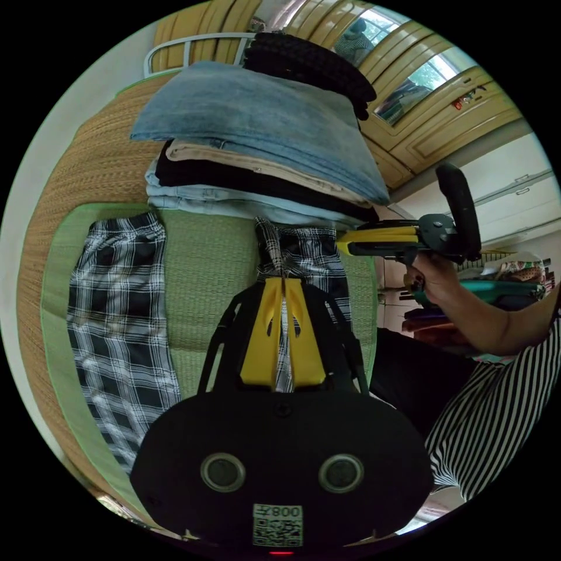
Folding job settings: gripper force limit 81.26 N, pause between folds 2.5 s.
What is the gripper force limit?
81.26 N
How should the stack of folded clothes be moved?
Support it from underneath and keep it level so the folds stay neat and nothing slides off.
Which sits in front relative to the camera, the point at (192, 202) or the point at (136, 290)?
The point at (136, 290)
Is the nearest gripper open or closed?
The nearest gripper looks closed or nearly closed, with its yellow fingers almost together.
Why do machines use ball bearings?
Ball bearings reduce friction between moving parts so they can turn smoothly and wear less.
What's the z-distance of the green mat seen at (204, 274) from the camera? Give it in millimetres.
344 millimetres
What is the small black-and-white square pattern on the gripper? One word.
Code
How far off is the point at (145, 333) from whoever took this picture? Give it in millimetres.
280 millimetres
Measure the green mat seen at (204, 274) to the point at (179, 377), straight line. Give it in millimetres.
249 millimetres
